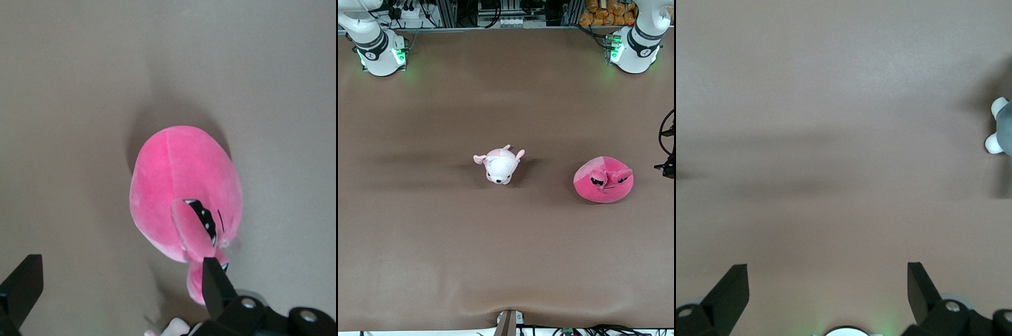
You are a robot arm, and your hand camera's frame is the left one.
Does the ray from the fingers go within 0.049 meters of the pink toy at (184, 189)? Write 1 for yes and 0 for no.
0
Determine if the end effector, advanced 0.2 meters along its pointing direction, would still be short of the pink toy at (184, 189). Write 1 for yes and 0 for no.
0
